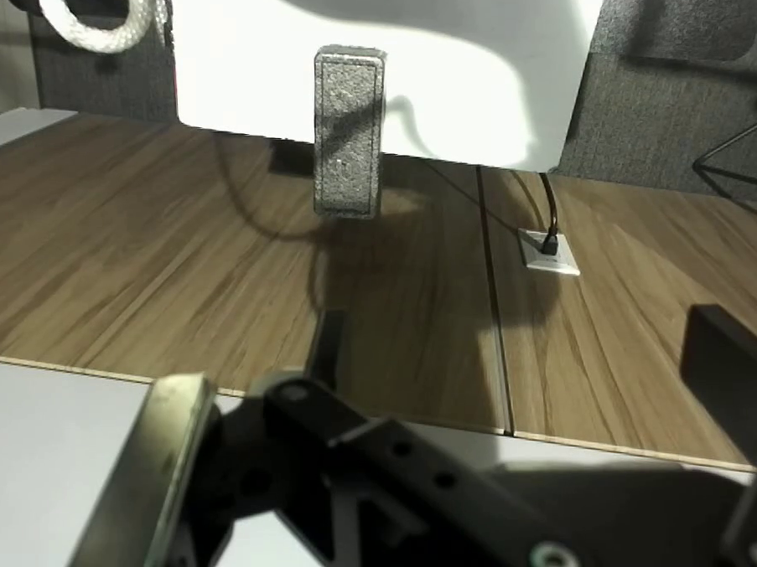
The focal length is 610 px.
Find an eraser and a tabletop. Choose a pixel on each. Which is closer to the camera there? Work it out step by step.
Eraser: at (349, 136), depth ≈ 43.5 cm
Tabletop: at (411, 288), depth ≈ 82.6 cm
Compare the depths: 43.5 < 82.6
Closer: eraser
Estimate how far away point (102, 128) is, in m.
1.356
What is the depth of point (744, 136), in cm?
129.6
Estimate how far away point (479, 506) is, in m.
0.078
